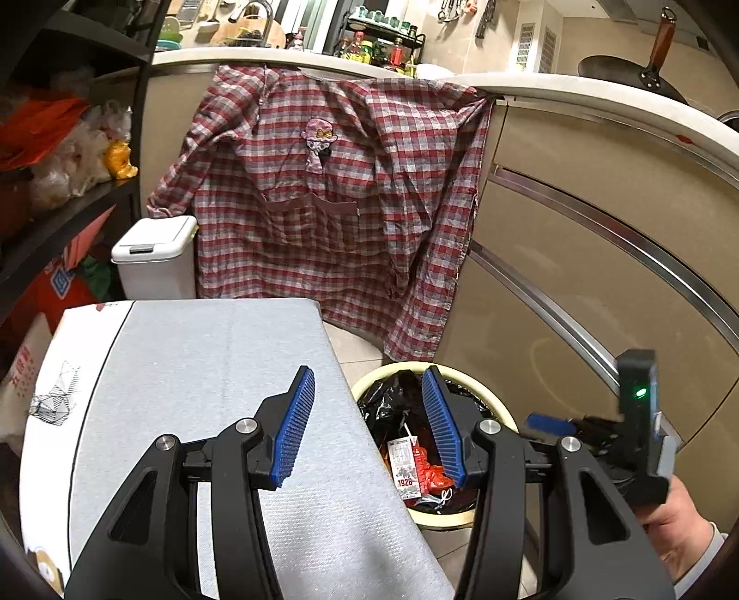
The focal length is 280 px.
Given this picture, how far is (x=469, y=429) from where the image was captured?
0.249ft

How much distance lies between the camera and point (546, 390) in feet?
1.35

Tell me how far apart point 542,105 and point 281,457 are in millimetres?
610

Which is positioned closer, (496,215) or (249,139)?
(496,215)

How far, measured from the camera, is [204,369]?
32.3cm

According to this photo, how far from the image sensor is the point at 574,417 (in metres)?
0.35

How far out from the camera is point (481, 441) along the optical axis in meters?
0.07

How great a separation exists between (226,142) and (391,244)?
0.51m

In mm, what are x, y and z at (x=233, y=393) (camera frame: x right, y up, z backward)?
(-168, -113, -309)

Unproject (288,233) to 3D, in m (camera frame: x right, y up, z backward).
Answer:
(-0.235, 0.195, -0.787)

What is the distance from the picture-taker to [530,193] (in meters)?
0.43

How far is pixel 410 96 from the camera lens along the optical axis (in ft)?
1.77

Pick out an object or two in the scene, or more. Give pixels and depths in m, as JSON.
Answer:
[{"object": "plaid shirt", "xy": [333, 194], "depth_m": 0.703}, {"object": "white lidded bin", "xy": [154, 258], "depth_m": 0.482}, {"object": "round cream trash bin", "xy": [455, 521], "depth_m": 0.244}, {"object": "grey cloth", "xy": [208, 378], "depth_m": 0.314}]

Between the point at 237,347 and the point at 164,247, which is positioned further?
the point at 164,247

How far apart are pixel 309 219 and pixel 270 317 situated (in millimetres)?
413

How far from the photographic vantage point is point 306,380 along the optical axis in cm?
10.6

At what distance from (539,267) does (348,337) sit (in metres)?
0.65

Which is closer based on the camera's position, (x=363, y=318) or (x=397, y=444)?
(x=397, y=444)
